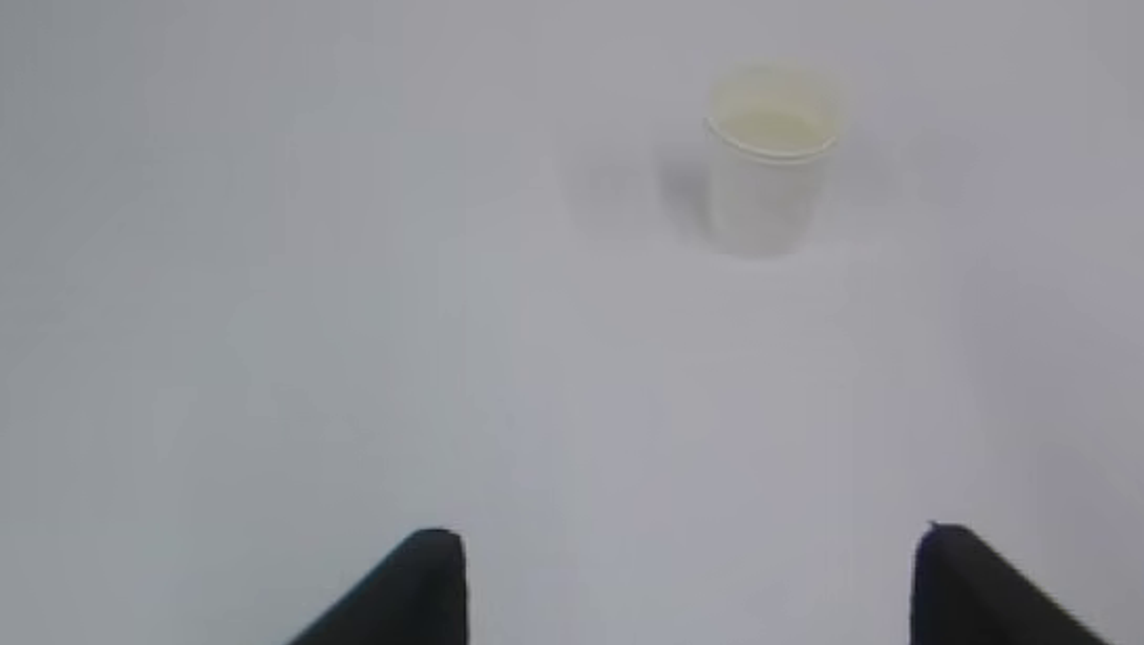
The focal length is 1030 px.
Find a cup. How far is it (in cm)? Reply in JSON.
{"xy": [771, 120], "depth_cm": 52.7}
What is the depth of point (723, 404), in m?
0.484
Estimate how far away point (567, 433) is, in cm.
47.0
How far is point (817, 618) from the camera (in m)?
0.418
